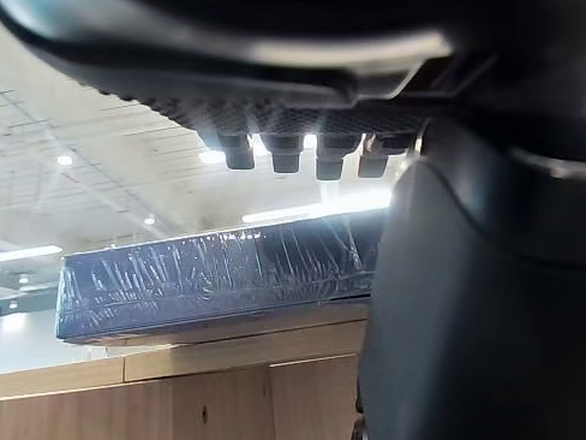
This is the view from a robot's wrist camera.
If I'm looking through this camera, how far away is the spot at [369, 118]? Give it in cm.
Answer:
7 cm
Is the distance from the camera to the spot at [204, 54] greater than the distance to the spot at [315, 423]? (Y/N)
Answer:
N
Distance, the spot at [280, 125] to the spot at [204, 54]? Give it in cm.
Answer:
3 cm
What's the camera depth reading for the spot at [423, 102]? Give it in cm.
Answer:
6 cm
Quick one: depth of the spot at [280, 125]? Give it in cm.
Answer:
8 cm
Measure the straight-line distance from the spot at [315, 423] to the spot at [346, 15]. Give it in cm.
Answer:
53 cm
Depth reading at the spot at [60, 52]? Give it in cm.
Answer:
4 cm
Looking at this photo, what's the depth of the spot at [346, 15]? Give it in cm.
Answer:
5 cm
